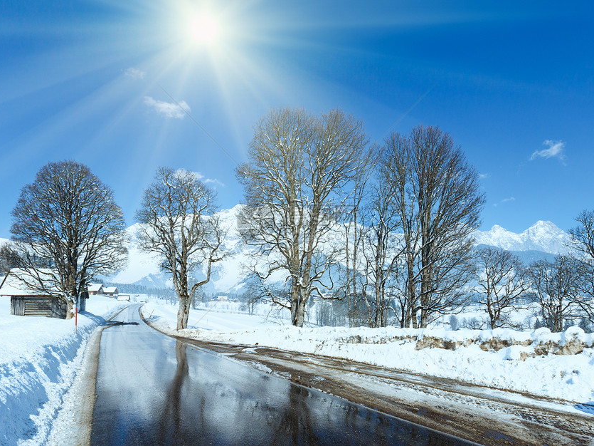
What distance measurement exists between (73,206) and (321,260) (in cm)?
2333

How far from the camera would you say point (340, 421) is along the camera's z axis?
4.92 m

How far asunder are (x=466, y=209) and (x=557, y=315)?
24.9m

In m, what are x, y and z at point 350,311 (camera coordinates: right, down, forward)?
(3.56, 5.90, 19.49)

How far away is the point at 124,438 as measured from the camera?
13.8ft

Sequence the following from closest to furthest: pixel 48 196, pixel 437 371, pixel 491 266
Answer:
pixel 437 371
pixel 48 196
pixel 491 266

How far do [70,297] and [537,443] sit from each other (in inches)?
1300

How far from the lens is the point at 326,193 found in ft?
59.9

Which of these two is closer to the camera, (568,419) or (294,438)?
(294,438)

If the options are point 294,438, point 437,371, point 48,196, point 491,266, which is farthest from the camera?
point 491,266

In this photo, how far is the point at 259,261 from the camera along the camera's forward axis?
696 inches

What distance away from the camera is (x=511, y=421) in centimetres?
519

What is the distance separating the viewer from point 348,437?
14.2 ft

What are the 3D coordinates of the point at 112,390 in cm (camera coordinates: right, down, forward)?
(-426, 388, 677)

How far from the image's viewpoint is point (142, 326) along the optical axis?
97.8 feet

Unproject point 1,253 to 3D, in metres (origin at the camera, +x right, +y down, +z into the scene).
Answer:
(-25.19, 2.63, 24.90)

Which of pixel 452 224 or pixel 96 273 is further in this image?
pixel 96 273

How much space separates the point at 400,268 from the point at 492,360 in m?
8.15

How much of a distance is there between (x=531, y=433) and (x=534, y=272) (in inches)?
1389

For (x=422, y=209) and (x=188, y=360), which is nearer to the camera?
(x=188, y=360)

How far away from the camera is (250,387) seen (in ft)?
23.1

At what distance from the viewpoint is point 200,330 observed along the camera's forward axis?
22213 mm

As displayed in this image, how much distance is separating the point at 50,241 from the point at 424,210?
29.7 meters
